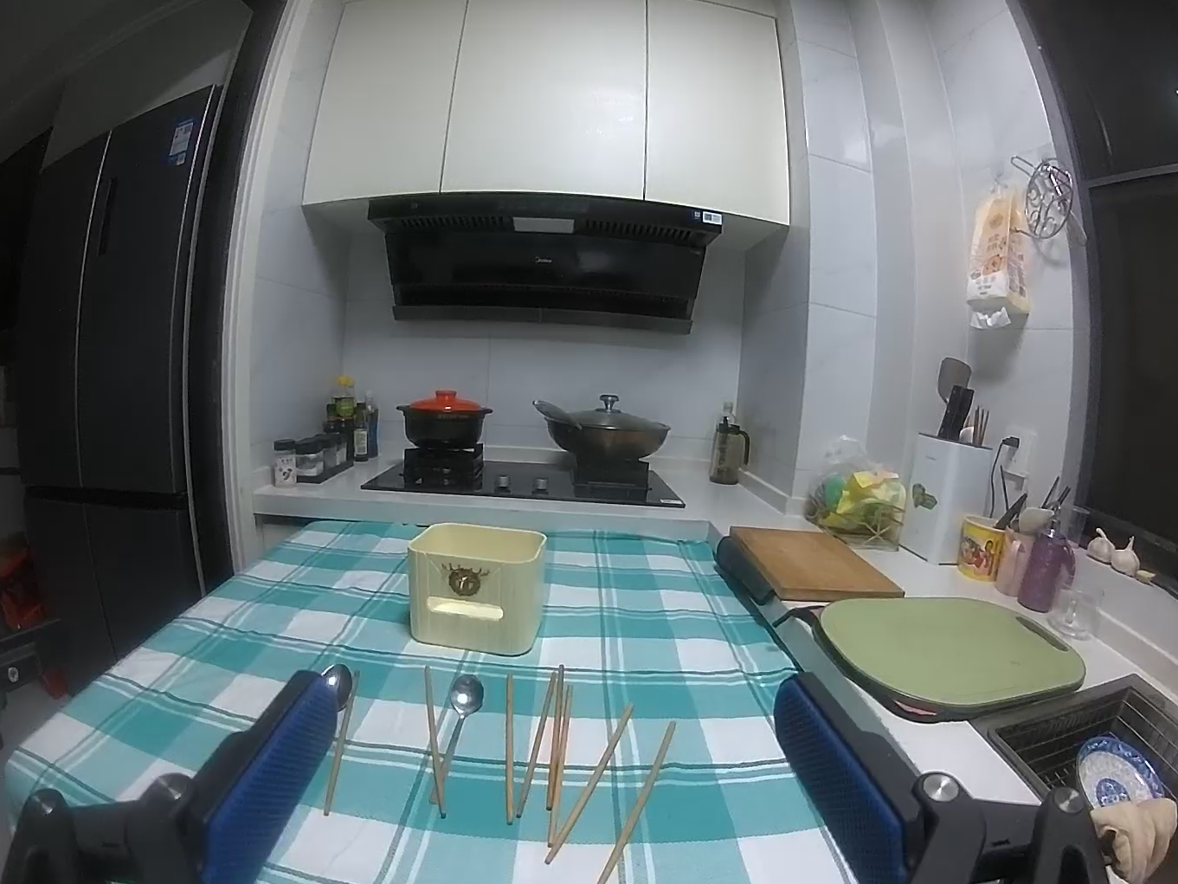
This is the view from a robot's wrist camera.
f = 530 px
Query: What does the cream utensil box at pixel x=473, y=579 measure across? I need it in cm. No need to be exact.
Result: 16 centimetres.
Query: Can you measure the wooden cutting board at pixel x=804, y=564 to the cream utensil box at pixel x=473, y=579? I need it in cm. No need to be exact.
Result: 51 centimetres.
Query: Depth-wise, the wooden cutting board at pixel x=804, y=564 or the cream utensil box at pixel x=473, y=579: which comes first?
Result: The cream utensil box.
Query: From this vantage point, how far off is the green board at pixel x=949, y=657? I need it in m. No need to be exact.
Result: 0.48 metres.
